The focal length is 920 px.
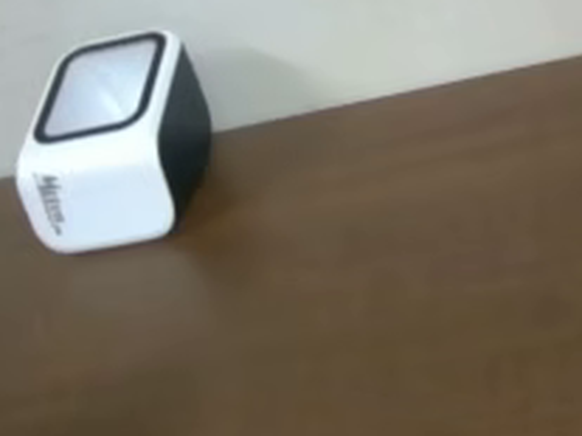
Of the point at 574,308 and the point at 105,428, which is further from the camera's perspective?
the point at 105,428

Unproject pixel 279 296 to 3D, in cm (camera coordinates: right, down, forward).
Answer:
(-0.3, 3.9, 46.4)

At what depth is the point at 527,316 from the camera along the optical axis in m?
0.383

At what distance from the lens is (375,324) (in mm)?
415

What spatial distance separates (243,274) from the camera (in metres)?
0.495

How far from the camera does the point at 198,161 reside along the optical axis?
1.976 ft

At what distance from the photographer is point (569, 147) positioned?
19.24 inches

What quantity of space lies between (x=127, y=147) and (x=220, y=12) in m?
0.138

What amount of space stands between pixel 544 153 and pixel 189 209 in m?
0.218

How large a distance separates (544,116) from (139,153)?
9.26 inches

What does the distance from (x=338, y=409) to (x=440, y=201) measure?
0.154 meters

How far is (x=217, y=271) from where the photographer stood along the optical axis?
1.662 ft

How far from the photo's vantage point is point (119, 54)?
1.964 ft

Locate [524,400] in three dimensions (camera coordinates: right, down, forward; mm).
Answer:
(90, 70, 342)

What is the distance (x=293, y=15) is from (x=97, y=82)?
5.22 inches

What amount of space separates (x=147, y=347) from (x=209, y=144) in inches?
8.52

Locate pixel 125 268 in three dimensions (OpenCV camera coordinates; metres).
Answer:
(-0.089, 0.028, 0.541)

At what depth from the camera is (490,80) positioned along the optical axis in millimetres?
600

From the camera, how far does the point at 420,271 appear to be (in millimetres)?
440
